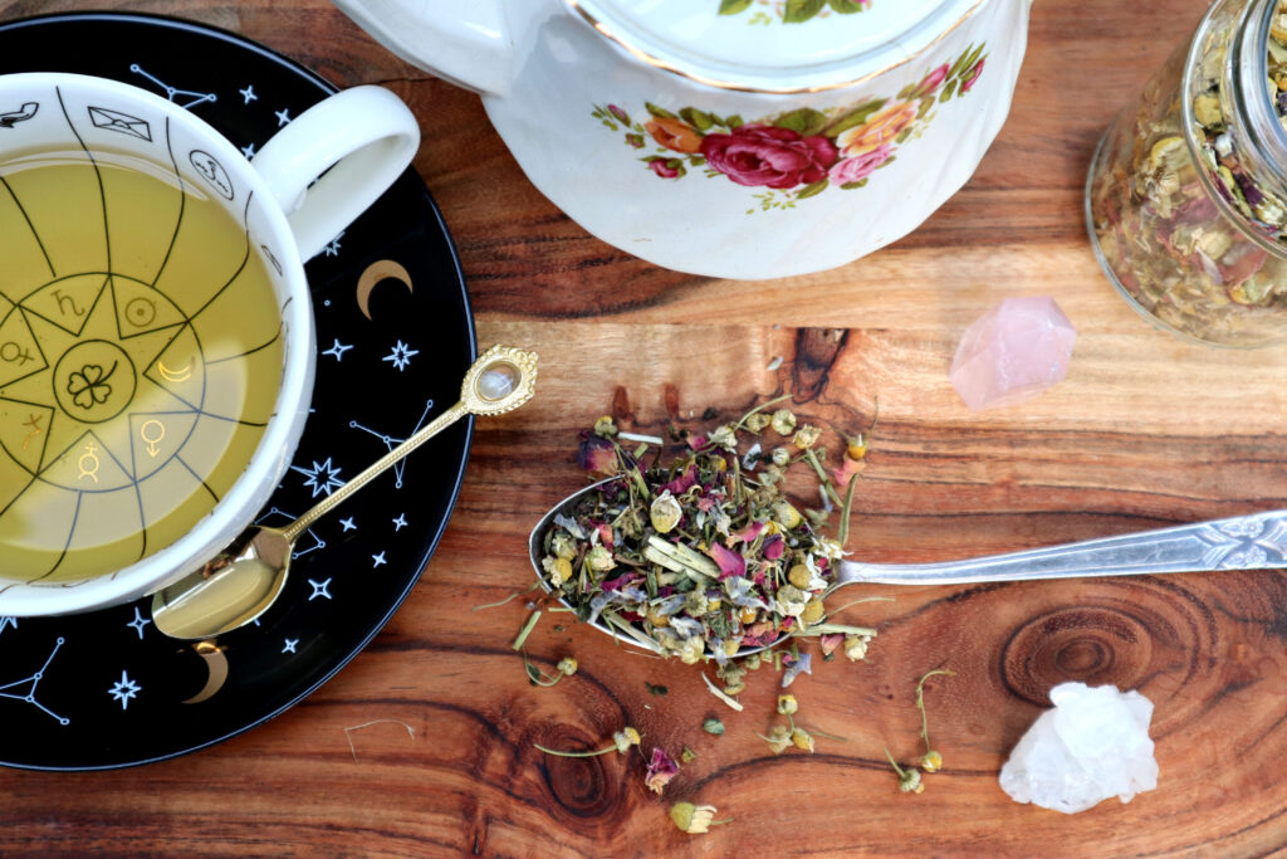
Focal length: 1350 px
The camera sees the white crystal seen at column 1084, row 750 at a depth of eleven inches.
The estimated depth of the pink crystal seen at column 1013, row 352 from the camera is eleven inches.
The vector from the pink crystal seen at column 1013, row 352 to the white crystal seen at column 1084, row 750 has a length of three inches.
